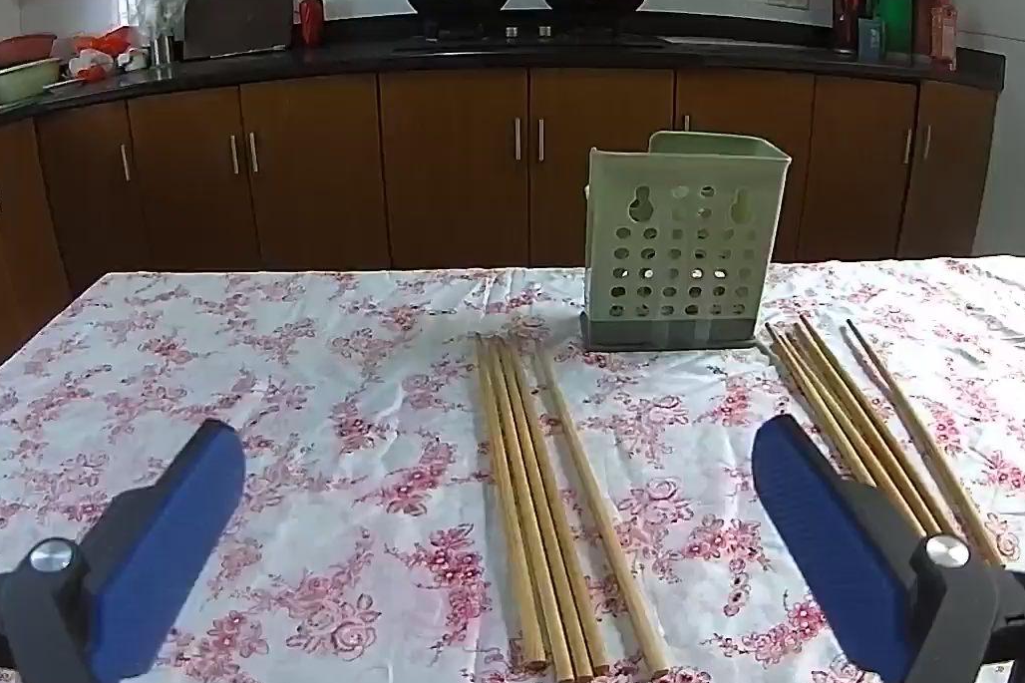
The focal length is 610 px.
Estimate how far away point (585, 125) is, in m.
1.527
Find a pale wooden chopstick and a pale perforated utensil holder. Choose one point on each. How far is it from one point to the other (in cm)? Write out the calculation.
Pale wooden chopstick: at (513, 368), depth ≈ 40.4 cm
Pale perforated utensil holder: at (680, 228), depth ≈ 38.8 cm
Offset in the image plane ≈ 14.3 cm
Depth offset = 40.4 - 38.8 = 1.6 cm
Straight-line distance = √(offset in the image plane² + depth offset²) = √(14.3² + 1.6²) = 14.4 cm
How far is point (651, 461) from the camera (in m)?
0.314
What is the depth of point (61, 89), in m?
1.653
